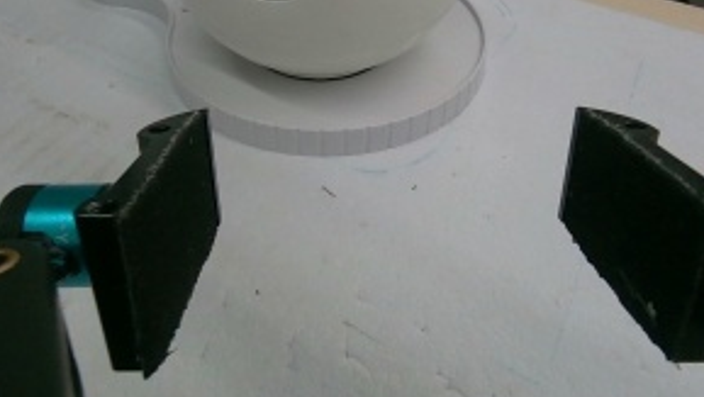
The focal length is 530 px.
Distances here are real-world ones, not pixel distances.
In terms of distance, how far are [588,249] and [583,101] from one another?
6.93 inches

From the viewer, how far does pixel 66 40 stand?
28.8cm

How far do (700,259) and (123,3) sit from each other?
1.065 ft

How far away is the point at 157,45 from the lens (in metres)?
0.285

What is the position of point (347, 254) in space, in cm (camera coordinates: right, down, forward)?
(-0.2, 2.1, 19.9)

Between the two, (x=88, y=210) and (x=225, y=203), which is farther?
(x=225, y=203)

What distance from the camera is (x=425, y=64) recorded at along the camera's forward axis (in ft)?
0.843

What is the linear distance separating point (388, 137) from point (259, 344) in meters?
0.105

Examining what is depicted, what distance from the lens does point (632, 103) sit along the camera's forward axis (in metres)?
0.260

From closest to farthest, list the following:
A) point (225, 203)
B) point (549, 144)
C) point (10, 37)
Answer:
point (225, 203), point (549, 144), point (10, 37)

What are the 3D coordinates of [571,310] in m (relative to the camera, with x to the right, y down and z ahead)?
(0.076, 0.039, 0.186)

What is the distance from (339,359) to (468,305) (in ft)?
0.159

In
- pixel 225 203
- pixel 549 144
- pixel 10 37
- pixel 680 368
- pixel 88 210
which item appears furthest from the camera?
pixel 10 37

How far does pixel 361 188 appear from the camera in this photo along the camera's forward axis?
22.1 centimetres

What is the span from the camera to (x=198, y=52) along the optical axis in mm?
260

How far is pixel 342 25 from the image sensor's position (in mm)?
197

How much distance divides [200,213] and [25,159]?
0.545 feet

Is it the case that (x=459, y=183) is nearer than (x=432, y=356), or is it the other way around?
(x=432, y=356)

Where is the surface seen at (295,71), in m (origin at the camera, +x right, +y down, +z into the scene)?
(-0.024, -0.055, 0.228)

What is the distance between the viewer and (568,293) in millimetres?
190

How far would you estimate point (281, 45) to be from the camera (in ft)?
0.681

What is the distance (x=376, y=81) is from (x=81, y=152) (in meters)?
0.136
